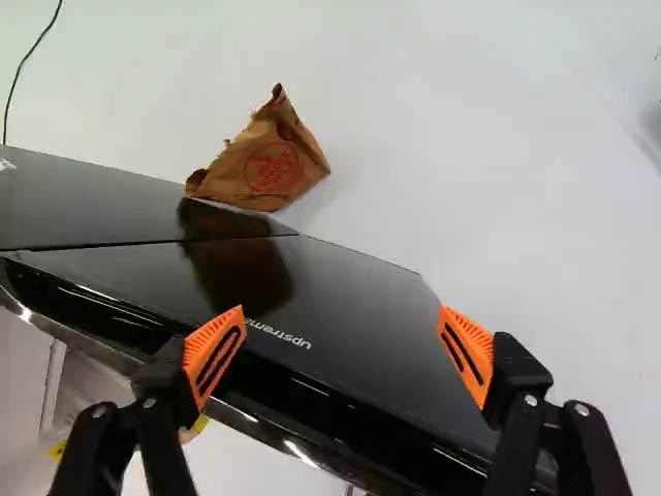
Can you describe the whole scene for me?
A shiny black panel with light lettering on it runs across the view, and a brown paper bag with a red round print sits by its far edge, casting a reflection in it. Two black gripper arms with orange ribbed fingers reach in from the bottom. The background is mostly plain and white, with a thin dark cable at the upper left.
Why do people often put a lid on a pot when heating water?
A lid keeps the heat in, so the water boils faster.
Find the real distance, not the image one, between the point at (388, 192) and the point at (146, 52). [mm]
1211 mm
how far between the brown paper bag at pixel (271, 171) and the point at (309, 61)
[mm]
Straight line: 482 mm.
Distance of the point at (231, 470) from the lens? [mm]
The camera is 1140 mm from the point at (231, 470).
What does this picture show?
A gripper with two orange fingers is held over a glossy black surface, with a crumpled brown paper bag resting near its edge.
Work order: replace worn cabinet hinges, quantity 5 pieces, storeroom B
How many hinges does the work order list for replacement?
5 pieces
